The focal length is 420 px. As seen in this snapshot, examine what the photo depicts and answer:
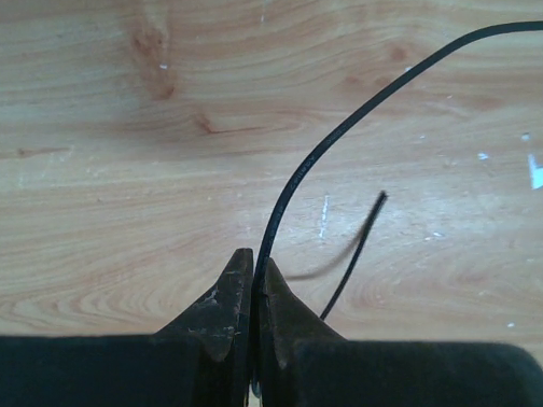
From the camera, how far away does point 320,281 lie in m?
0.206

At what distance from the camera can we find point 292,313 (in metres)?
0.090

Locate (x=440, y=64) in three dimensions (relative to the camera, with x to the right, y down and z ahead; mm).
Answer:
(63, -53, 161)

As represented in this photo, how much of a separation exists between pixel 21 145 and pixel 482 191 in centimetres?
19.6

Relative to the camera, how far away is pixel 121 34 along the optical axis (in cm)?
15.0

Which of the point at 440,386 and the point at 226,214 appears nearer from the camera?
the point at 440,386

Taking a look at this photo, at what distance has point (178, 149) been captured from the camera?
0.562ft

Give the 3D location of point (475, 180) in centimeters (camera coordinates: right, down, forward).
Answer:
(8.8, -1.0, 18.4)

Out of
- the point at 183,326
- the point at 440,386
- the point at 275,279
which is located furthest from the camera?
the point at 275,279

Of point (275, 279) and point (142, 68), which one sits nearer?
point (275, 279)

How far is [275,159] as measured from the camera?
0.576 ft

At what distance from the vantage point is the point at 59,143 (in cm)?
16.7

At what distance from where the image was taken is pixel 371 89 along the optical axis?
0.538ft

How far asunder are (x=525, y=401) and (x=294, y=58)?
0.471 ft

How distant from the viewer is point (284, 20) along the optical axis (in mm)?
151

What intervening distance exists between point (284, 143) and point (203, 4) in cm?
6.0

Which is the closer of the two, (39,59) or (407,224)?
(39,59)

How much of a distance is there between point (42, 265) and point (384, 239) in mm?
161

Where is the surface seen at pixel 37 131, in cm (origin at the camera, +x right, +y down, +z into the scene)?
(-9.4, -2.9, 16.5)

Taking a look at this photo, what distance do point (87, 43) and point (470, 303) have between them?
211 mm

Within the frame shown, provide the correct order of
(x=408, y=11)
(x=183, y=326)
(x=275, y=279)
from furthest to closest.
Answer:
(x=408, y=11), (x=275, y=279), (x=183, y=326)

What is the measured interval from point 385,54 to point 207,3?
0.067 m

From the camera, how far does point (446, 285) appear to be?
0.691ft
